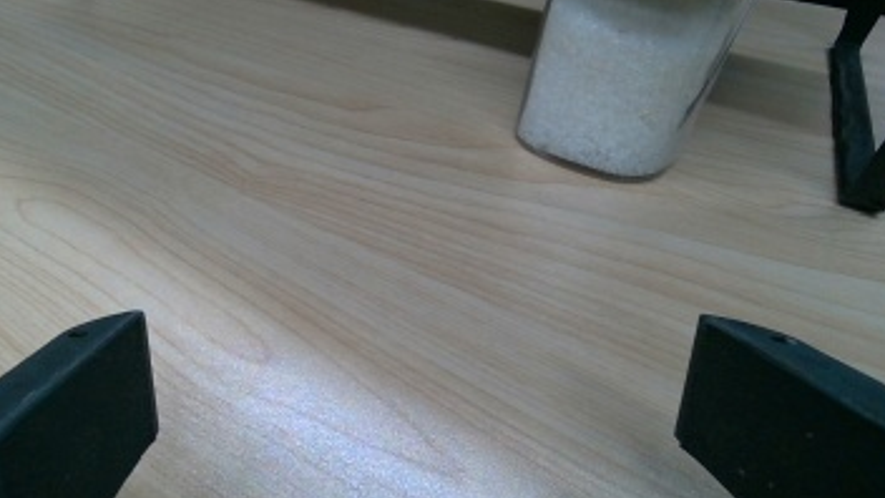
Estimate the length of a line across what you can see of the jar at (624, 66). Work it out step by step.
Real span ≈ 8.2 cm
Endpoints: (539, 46), (710, 87)
Span in the image = sqrt((710 - 539)^2 + (87 - 46)^2) = 176 px
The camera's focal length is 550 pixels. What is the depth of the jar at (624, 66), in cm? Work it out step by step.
Depth = focal length * real span / span in the image = 550 * 8.2 / 176 = 25.6 cm
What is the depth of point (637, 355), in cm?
19.5
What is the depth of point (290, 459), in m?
0.158
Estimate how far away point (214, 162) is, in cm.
27.4
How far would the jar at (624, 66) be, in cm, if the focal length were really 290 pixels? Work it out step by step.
Depth = focal length * real span / span in the image = 290 * 8.2 / 176 = 13.5 cm
